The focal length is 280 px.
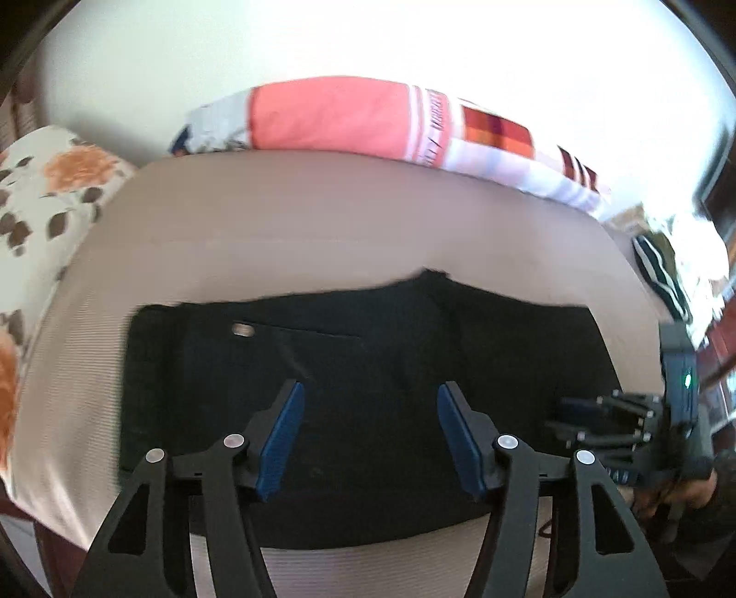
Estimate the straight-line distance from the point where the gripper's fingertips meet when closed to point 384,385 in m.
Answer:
0.09

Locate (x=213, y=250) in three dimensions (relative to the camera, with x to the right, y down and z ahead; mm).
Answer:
(-182, -72, 290)

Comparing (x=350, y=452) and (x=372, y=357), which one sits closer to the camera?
(x=350, y=452)

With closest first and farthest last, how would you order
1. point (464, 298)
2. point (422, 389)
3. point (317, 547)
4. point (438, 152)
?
point (317, 547) → point (422, 389) → point (464, 298) → point (438, 152)

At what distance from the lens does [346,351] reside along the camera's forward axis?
22.2cm

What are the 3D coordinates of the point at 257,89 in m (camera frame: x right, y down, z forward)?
(-0.209, -0.418, 0.381)

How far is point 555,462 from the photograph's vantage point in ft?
0.21

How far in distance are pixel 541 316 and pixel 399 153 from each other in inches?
14.90

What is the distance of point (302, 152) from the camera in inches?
18.17

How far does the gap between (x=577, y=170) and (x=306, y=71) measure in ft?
2.15

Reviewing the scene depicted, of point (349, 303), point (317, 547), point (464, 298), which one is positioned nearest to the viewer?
point (317, 547)

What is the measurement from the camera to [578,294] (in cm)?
36.9

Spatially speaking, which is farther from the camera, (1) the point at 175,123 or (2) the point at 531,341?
(1) the point at 175,123

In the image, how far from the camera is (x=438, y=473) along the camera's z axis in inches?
7.24

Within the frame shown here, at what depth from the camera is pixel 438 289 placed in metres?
0.28

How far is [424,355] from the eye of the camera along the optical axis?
23.9 cm

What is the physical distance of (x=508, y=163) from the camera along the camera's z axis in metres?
0.47

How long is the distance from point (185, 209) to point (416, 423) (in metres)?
0.40

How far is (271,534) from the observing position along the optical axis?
129mm

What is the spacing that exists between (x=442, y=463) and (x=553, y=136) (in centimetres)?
73.5

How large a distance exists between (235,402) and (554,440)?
0.911ft

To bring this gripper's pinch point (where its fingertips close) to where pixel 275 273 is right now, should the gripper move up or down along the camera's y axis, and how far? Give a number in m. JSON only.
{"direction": "up", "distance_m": 0.075}

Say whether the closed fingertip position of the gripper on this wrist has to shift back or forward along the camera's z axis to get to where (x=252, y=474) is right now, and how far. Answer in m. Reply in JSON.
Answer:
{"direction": "back", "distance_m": 0.068}

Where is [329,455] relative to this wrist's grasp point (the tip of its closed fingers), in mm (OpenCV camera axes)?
(-26, 63, 43)

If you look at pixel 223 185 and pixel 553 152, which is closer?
pixel 223 185

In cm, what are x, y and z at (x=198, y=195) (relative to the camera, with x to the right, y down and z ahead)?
(-25.7, -17.5, 34.6)

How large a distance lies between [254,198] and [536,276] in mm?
427
